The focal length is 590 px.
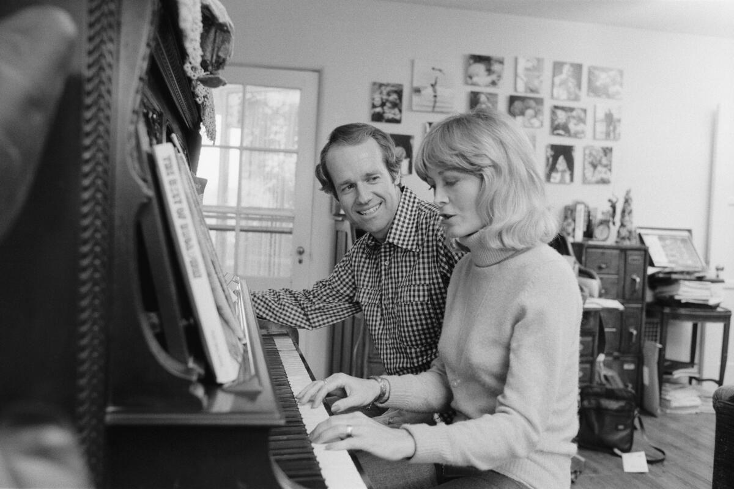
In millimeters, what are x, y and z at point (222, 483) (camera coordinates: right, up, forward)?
(-177, -292, 727)

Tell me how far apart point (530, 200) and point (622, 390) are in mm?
2723

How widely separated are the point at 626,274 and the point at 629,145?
4.10 ft

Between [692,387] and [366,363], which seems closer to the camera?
[366,363]

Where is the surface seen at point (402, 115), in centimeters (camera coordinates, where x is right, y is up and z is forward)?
(28, 101, 466)

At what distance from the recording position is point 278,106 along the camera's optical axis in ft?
15.0

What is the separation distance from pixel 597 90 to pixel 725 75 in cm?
126

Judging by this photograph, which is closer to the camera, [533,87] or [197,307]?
[197,307]

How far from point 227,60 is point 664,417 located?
4437 millimetres

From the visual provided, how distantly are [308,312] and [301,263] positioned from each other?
8.67 feet

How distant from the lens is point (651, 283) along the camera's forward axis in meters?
4.83

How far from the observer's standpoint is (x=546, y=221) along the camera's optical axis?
1368 mm

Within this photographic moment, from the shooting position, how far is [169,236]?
82 cm

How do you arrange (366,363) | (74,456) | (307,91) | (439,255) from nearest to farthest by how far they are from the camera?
1. (74,456)
2. (439,255)
3. (366,363)
4. (307,91)

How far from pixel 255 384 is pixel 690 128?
17.6ft

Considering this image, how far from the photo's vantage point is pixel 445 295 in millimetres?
1737

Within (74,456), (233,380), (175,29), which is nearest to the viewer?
(74,456)

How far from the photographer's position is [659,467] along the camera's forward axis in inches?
134

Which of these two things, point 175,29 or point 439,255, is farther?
point 439,255

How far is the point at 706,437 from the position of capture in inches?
157

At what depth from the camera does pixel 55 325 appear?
0.69 meters

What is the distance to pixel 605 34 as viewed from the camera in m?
4.98

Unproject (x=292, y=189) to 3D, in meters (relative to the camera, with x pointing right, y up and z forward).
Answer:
(-0.58, 0.42, 4.59)
